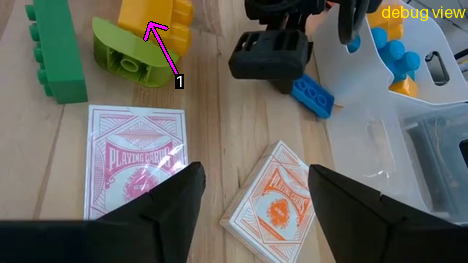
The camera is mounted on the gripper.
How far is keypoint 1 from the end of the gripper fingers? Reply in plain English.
I'd put it at 150 mm.

